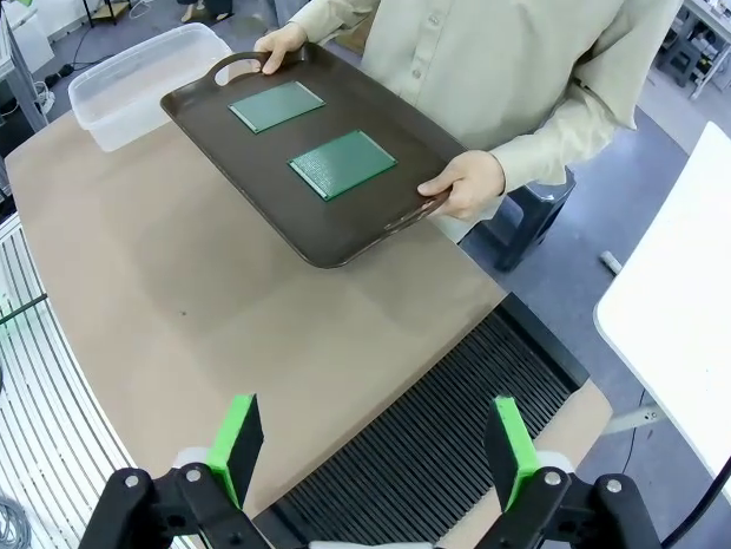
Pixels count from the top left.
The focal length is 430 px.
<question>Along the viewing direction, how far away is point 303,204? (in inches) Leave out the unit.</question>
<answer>19.3</answer>
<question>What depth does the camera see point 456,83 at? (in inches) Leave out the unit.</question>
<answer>22.1</answer>
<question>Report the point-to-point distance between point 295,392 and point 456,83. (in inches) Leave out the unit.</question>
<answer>19.3</answer>
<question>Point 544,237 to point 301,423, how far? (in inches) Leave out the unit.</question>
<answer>59.8</answer>
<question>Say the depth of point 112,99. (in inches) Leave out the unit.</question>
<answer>30.7</answer>
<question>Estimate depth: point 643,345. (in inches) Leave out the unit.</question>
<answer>25.9</answer>
